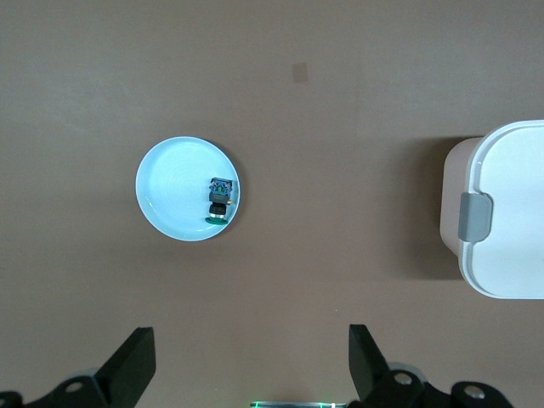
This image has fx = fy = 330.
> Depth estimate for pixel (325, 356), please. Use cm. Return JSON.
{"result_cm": 64.5}
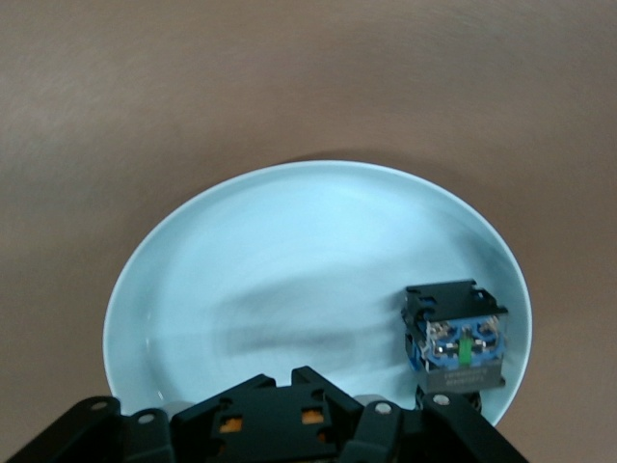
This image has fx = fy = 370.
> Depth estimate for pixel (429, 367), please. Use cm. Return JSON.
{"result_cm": 15.0}
